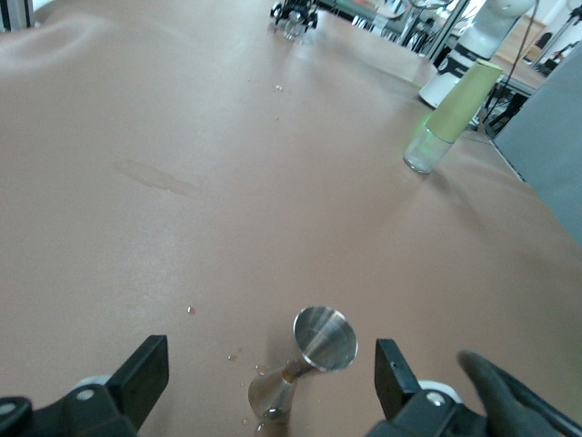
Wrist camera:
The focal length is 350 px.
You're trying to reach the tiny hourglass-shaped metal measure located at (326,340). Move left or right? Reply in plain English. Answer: right
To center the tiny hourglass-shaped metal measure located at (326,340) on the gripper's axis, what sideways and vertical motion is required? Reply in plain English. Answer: Move the gripper 0.034 metres right and 0.032 metres down.
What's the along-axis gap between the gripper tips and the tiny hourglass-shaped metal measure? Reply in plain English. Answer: It's 0.088 metres.
